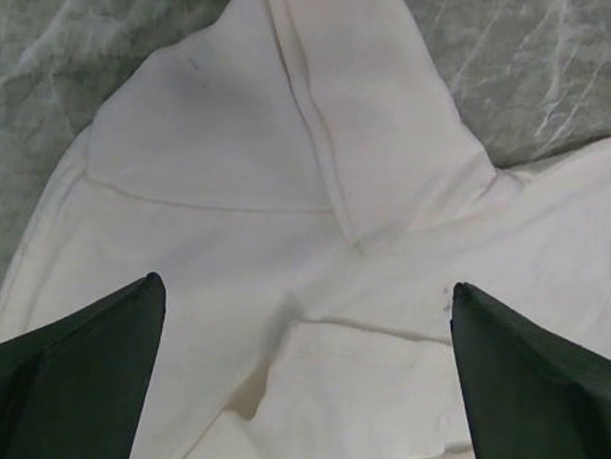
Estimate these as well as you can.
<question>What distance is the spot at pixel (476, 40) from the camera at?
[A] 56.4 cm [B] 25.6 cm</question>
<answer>[B] 25.6 cm</answer>
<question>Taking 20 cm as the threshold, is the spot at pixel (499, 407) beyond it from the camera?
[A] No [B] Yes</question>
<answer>[A] No</answer>
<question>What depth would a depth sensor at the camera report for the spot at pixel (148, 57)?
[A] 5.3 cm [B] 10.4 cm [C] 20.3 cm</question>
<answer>[C] 20.3 cm</answer>
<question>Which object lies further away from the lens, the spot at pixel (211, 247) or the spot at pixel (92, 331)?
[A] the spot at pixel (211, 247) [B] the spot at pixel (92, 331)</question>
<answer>[A] the spot at pixel (211, 247)</answer>
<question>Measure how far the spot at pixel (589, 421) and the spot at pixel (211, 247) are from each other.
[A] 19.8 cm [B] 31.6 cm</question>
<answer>[A] 19.8 cm</answer>
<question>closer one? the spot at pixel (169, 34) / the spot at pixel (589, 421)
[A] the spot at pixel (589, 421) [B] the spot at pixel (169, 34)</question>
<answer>[A] the spot at pixel (589, 421)</answer>
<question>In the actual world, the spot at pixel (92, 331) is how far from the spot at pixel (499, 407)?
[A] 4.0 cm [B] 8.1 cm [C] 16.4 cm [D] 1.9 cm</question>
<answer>[B] 8.1 cm</answer>
